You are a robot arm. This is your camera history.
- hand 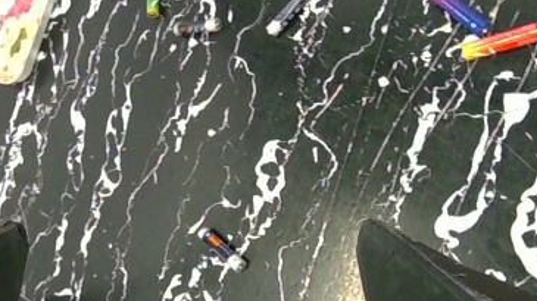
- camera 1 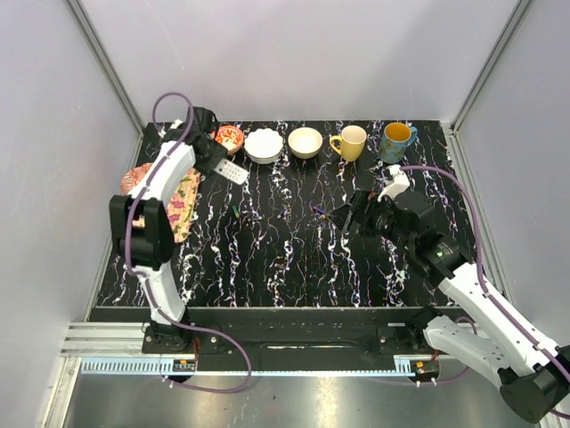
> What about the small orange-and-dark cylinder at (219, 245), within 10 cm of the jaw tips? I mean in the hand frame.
No.
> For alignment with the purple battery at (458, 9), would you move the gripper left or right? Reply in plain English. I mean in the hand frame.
The answer is right.
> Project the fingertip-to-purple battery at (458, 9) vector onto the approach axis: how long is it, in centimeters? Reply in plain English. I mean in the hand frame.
Something like 21.0 cm.
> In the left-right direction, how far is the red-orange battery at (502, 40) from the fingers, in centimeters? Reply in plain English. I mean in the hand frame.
Approximately 17.5 cm to the right.
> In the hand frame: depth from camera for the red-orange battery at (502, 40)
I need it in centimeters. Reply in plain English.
About 32.6 cm.
